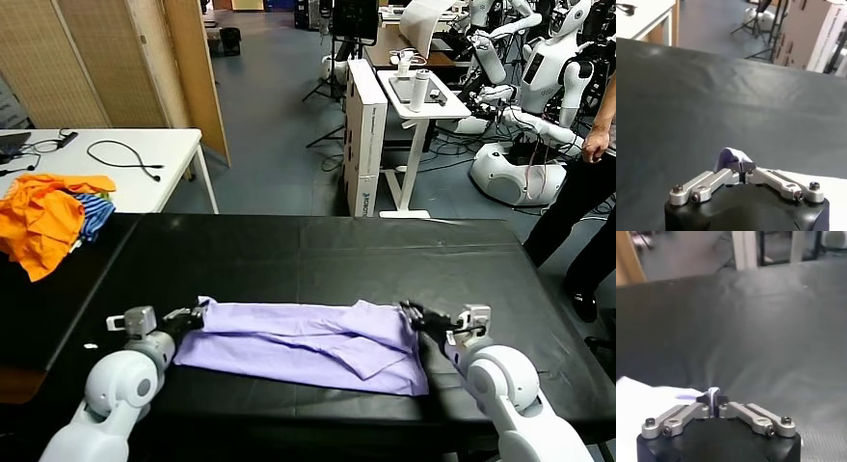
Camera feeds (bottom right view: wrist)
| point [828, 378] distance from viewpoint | 24.6 centimetres |
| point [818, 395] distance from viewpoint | 23.1 centimetres |
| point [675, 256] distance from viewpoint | 311.0 centimetres |
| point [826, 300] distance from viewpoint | 35.5 centimetres |
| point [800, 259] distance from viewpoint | 133.5 centimetres |
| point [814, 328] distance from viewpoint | 31.1 centimetres |
